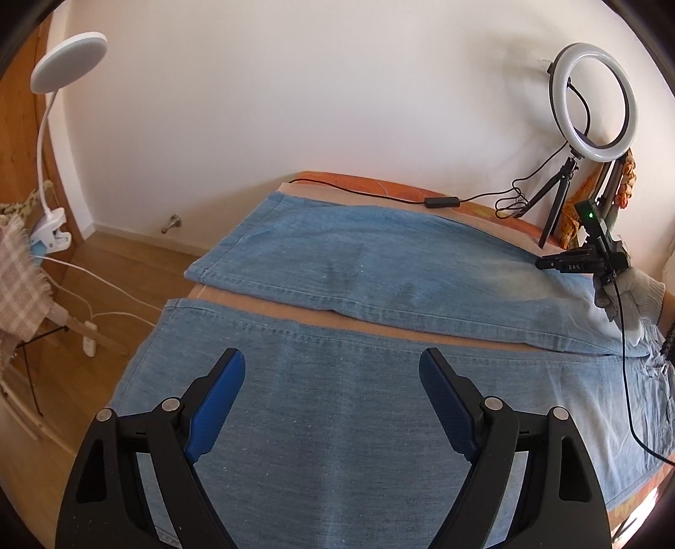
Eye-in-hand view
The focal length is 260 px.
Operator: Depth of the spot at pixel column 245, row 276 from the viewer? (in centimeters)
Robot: 27.0 cm
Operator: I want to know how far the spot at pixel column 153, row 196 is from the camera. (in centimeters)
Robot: 66.4 cm
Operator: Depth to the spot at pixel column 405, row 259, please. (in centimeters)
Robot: 30.9 cm
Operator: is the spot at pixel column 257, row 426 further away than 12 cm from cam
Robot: Yes
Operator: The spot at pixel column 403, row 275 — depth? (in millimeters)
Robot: 287 mm
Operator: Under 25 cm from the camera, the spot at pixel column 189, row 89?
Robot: No
